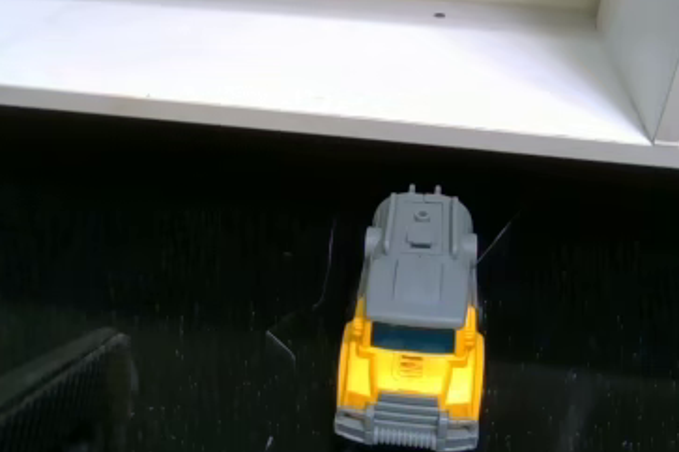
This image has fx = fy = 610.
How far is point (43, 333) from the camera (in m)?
0.300
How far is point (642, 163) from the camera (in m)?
0.296
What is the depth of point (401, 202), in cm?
28.3
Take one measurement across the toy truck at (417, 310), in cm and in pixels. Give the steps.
True size ≈ 10.9 cm
Edges: (404, 446), (430, 195)
Size in pixels = √((430 − 404)² + (446 − 195)²) = 252 px
